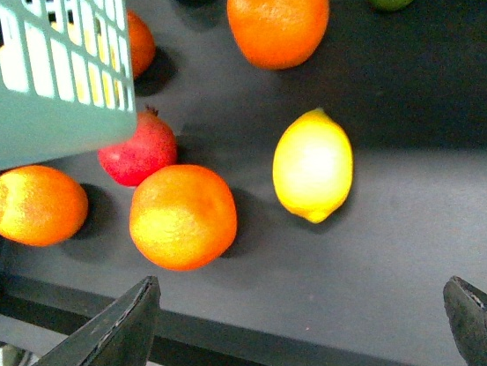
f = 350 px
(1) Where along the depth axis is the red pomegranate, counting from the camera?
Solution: 33.0 centimetres.
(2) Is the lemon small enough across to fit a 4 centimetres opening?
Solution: No.
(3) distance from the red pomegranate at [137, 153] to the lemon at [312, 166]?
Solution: 17.0 centimetres.
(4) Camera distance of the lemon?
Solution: 27.0 centimetres.
